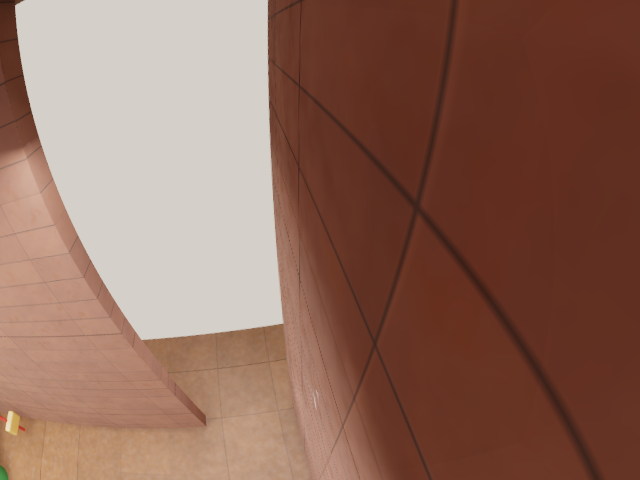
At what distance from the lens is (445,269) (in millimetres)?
118

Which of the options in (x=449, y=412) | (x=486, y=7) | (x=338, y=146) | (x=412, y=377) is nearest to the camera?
(x=486, y=7)

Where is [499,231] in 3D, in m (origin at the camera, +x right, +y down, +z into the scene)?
(0.058, -0.003, 0.085)

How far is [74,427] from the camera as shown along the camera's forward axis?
5.512 feet

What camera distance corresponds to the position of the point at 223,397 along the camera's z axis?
2.213 m

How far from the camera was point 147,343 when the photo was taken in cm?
252.9

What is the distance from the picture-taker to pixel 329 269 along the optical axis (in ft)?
1.071

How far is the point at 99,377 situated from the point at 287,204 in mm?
1611

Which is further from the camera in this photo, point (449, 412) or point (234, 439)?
point (234, 439)

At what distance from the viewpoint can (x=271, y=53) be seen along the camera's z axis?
24.73 inches

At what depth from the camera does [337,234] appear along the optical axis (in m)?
0.277

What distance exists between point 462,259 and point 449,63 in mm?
75

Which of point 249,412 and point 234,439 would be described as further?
point 249,412

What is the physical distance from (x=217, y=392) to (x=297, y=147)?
2.477 metres

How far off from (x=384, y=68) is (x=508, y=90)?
0.088 metres

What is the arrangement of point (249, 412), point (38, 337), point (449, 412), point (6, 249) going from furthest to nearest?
point (249, 412)
point (38, 337)
point (6, 249)
point (449, 412)

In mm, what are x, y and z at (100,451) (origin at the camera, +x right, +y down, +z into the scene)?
(-1873, 1805, 1594)

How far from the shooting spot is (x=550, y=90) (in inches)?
2.14

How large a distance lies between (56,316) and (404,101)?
58.40 inches

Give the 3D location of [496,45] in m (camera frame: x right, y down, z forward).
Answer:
(0.054, -0.060, 0.067)

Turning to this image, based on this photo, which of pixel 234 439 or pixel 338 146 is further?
pixel 234 439

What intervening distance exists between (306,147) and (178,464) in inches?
100.25

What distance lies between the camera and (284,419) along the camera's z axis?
2.109 meters
